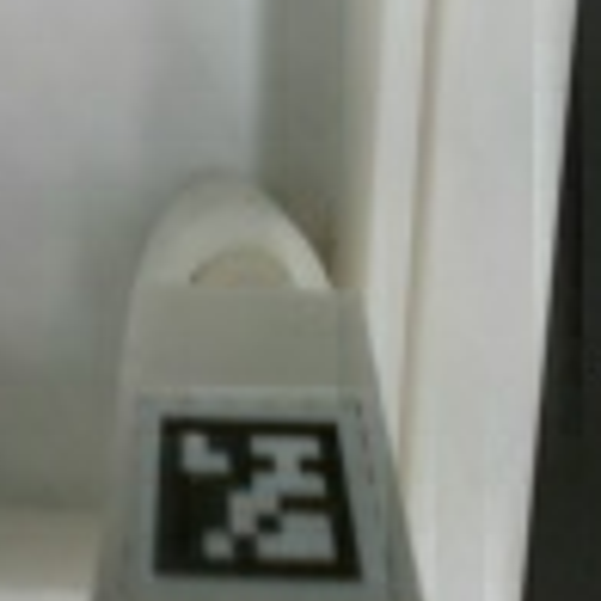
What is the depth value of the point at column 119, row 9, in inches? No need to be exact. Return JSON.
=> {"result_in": 6}
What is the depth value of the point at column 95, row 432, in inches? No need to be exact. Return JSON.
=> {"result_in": 7}
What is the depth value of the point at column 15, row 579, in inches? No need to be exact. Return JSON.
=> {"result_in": 6}
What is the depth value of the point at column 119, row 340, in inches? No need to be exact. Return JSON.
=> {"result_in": 7}
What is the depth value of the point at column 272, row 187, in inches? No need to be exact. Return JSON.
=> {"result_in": 7}
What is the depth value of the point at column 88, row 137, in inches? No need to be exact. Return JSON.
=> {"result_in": 6}
